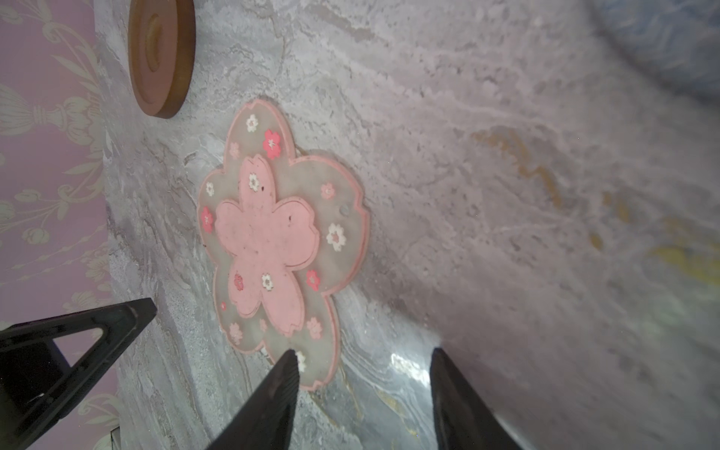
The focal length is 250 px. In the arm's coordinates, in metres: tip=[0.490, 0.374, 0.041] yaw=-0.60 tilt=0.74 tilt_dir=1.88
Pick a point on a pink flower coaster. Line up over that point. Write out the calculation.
Pink flower coaster: at (269, 240)
Where the gripper would land: (385, 340)
Offset right in the image ~ -0.079 m
Offset up in the image ~ 0.036 m
Image right, in the arm's axes = (cos(yaw), sin(yaw)) = (cos(-0.60), sin(-0.60)) = (0.825, -0.565)
Image up, in the arm's axes = (-sin(yaw), cos(yaw)) = (0.565, 0.825)
Move = offset right * image right + offset up * image up = -0.079 * (0.825, -0.565) + 0.036 * (0.565, 0.825) = (-0.045, 0.074) m
New position = tip + move = (0.490, 0.374) + (-0.045, 0.074) = (0.445, 0.448) m
Distance to move = sqrt((-0.045)**2 + 0.074**2) = 0.087 m
Lined up to begin with (within 0.02 m)? 0.087 >= 0.02, so no
